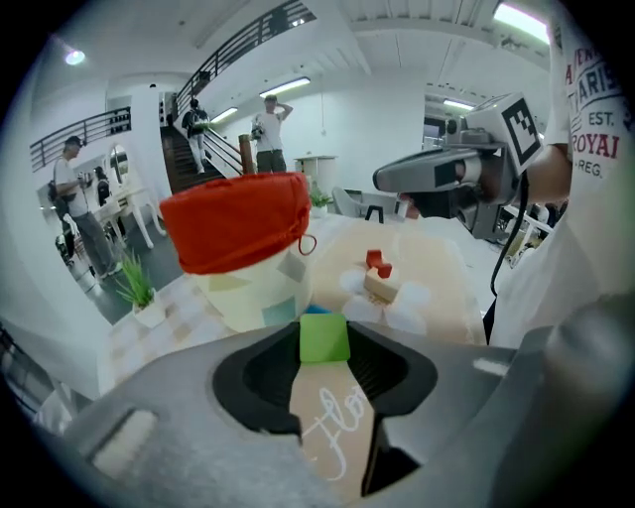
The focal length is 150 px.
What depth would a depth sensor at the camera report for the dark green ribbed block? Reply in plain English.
I don't see any dark green ribbed block in this image.
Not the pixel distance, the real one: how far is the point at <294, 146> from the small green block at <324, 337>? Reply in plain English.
I get 389.2cm.
